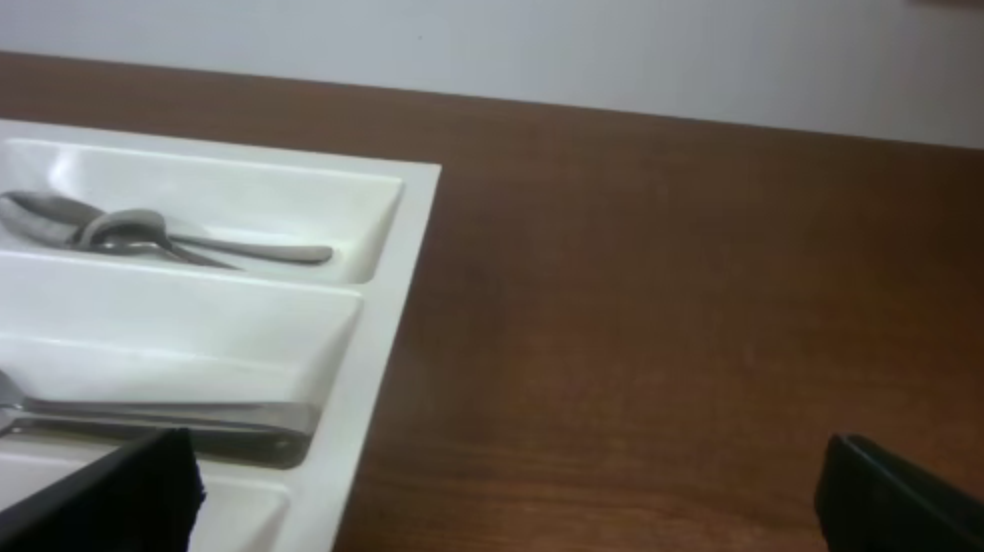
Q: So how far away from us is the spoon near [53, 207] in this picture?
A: approximately 15.0 in
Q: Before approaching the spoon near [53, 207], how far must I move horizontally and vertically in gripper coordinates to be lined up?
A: 10.6 in to the left, then 3.0 in down
